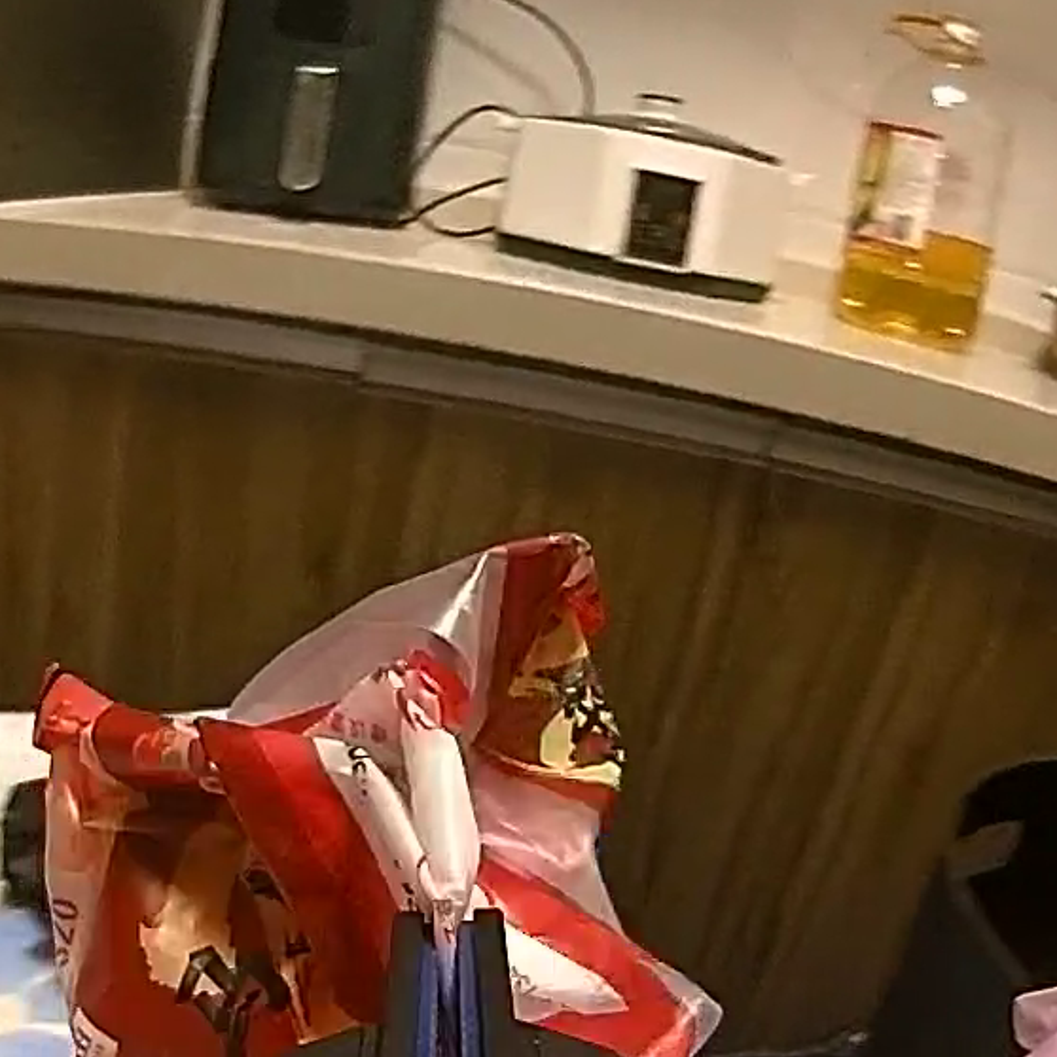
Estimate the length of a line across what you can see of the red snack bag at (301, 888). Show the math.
True span ≈ 7.8 cm
Endpoints: (57, 955), (609, 805)
Apparent span = √((609 - 57)² + (955 - 805)²) = 572 px
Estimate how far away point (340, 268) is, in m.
0.751
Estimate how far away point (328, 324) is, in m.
0.781
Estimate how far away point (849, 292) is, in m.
1.060
